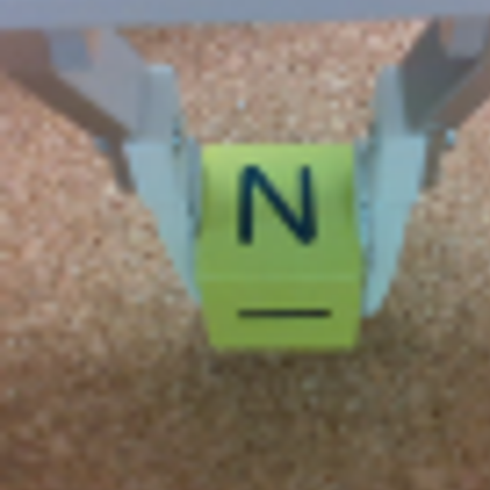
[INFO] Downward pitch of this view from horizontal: 57 degrees
